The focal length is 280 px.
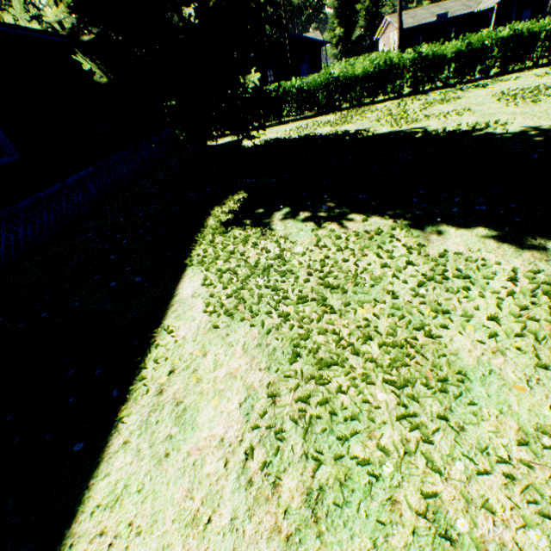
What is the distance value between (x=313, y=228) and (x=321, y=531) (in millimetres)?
4281

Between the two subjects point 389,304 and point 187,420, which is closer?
point 187,420

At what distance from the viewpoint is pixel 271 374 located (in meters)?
2.82

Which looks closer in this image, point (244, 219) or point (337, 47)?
point (244, 219)

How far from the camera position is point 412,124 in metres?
10.4

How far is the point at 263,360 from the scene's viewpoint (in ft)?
9.78

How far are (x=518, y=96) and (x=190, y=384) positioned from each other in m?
15.0

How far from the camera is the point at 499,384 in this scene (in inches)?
91.0

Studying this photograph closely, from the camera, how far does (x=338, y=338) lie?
2951 millimetres

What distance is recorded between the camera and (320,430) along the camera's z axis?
2244mm

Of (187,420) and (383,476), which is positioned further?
(187,420)

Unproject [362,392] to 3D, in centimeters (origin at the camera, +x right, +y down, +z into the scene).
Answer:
(77, 104, 246)

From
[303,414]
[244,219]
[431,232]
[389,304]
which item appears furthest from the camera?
[244,219]

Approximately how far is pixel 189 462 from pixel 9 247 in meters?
9.11

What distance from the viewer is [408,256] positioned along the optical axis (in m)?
3.88

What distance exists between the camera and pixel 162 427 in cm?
258

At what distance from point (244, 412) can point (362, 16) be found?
9418cm

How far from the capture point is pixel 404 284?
3.51 metres

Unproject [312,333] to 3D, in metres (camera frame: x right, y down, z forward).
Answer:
(0.43, 0.66, 3.15)

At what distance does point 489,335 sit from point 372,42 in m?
92.6

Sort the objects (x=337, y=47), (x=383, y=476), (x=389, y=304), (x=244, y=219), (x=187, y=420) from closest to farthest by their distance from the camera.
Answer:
(x=383, y=476) < (x=187, y=420) < (x=389, y=304) < (x=244, y=219) < (x=337, y=47)

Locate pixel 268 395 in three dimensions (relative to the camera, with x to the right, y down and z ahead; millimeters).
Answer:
(-69, 1133, 2600)

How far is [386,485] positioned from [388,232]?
3534 mm
